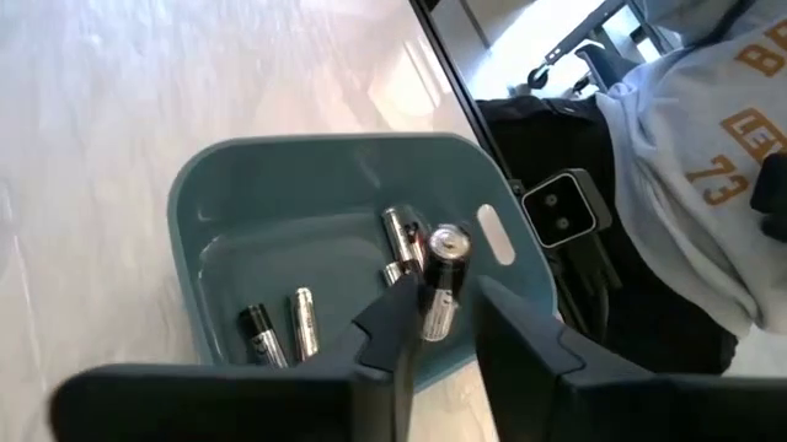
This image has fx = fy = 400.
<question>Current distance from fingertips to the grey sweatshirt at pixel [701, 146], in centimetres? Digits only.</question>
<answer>34.5</answer>
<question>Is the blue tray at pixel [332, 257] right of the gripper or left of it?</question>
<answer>left</answer>
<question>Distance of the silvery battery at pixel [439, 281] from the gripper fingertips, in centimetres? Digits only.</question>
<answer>1.9</answer>
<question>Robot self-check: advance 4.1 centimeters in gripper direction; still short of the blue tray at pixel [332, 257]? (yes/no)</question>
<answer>Yes</answer>
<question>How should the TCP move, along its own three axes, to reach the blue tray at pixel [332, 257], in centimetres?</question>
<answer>left 4.2, down 2.8 and forward 8.5</answer>
